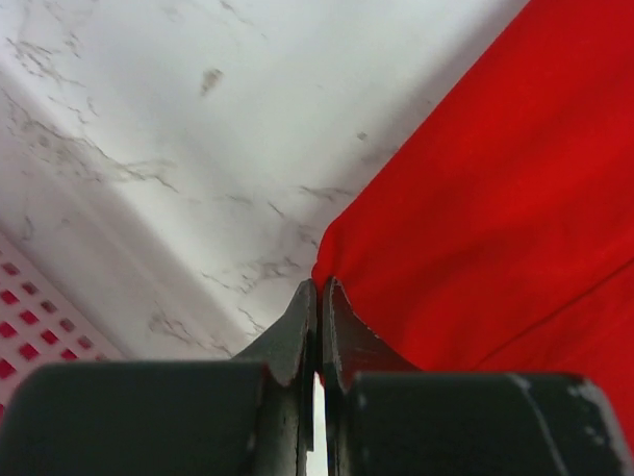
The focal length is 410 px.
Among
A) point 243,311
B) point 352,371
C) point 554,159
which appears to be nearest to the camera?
point 352,371

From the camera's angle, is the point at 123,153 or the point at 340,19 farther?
the point at 123,153

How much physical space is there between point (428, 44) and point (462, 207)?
6.1cm

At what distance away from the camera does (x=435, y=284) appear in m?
0.161

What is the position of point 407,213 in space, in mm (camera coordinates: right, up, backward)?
(34, 9, -154)

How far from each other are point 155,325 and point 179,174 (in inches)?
2.94

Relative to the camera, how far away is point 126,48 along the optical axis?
15.8 cm

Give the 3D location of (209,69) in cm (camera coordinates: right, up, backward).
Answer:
(-4.1, 6.5, -15.7)

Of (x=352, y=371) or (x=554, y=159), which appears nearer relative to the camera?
(x=352, y=371)

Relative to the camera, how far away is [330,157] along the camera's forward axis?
6.35 inches

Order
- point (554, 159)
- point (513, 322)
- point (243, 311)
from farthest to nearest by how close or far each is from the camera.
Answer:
1. point (243, 311)
2. point (513, 322)
3. point (554, 159)

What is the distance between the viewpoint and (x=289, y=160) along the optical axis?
164 mm

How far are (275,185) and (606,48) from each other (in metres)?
0.126

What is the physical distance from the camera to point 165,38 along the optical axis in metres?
0.155

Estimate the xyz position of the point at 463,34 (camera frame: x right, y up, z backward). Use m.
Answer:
(0.052, 0.072, -0.143)

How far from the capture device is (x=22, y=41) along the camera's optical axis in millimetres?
161

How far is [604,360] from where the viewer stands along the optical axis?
166 mm

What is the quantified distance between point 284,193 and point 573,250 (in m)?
0.115

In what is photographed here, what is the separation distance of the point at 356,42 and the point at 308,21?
0.019 meters

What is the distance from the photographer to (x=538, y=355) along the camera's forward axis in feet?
0.553

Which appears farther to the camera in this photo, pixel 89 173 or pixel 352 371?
pixel 89 173

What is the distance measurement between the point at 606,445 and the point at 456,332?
143mm

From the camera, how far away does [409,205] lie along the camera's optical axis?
15.3 cm
